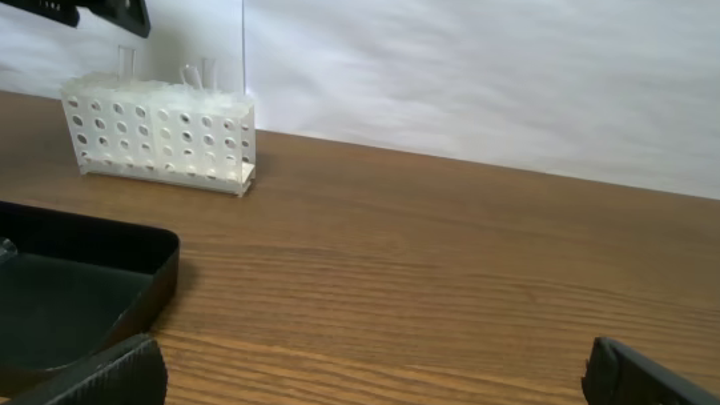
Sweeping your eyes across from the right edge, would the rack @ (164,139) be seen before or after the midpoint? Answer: after
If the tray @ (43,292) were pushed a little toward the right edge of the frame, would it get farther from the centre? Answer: no
